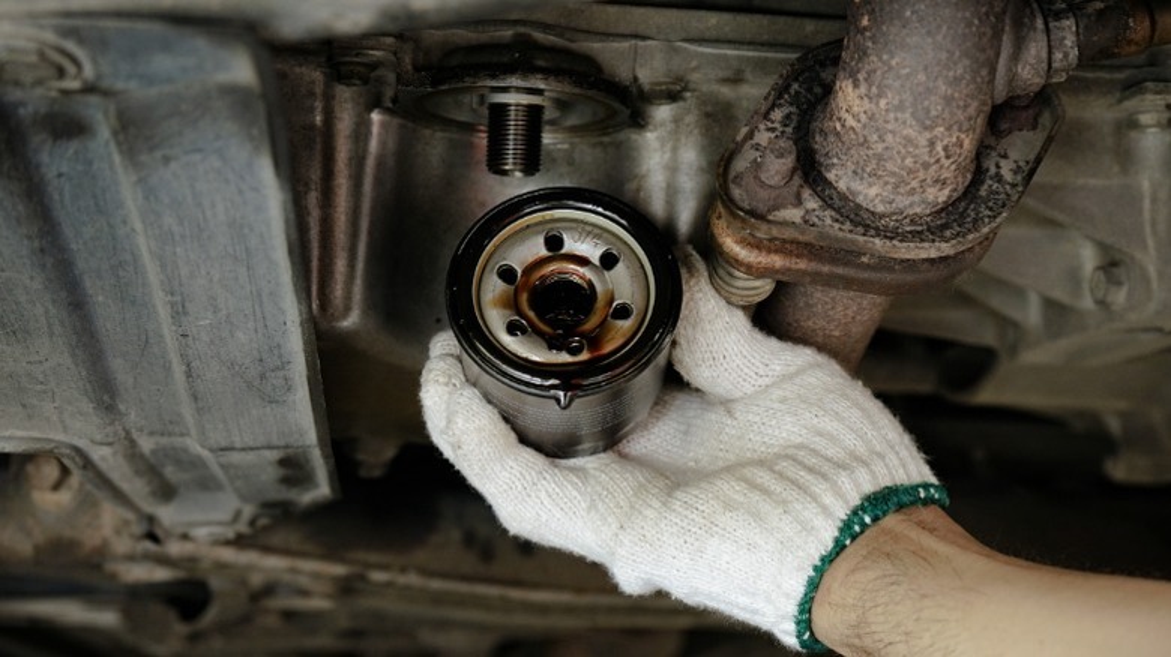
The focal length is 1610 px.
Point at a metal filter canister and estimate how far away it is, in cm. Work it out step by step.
Pixel: (565, 317)
Endpoints: (547, 191), (583, 455)
Apparent span = √((583 - 547)² + (455 - 191)²) = 266 px
Physical span ≈ 8.4 cm
Distance = focal length · physical span / apparent span = 1610 · 8.4 / 266 = 50.8 cm
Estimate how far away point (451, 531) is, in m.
0.707
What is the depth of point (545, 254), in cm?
51.2
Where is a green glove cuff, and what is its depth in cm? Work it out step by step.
Pixel: (853, 531)
Endpoints: (794, 620), (913, 483)
Apparent span = √((913 - 794)² + (620 - 483)²) = 181 px
Physical span ≈ 5.6 cm
Distance = focal length · physical span / apparent span = 1610 · 5.6 / 181 = 49.8 cm
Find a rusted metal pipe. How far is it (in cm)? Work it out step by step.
Pixel: (823, 320)
Endpoints: (757, 308), (877, 327)
Apparent span = √((877 - 757)² + (327 - 308)²) = 121 px
Physical span ≈ 4.1 cm
Distance = focal length · physical span / apparent span = 1610 · 4.1 / 121 = 54.6 cm
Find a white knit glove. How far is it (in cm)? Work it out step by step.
Pixel: (701, 470)
Endpoints: (436, 443), (945, 492)
Apparent span = √((945 - 436)² + (492 - 443)²) = 511 px
Physical span ≈ 16.5 cm
Distance = focal length · physical span / apparent span = 1610 · 16.5 / 511 = 52.0 cm
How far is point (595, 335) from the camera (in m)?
0.506
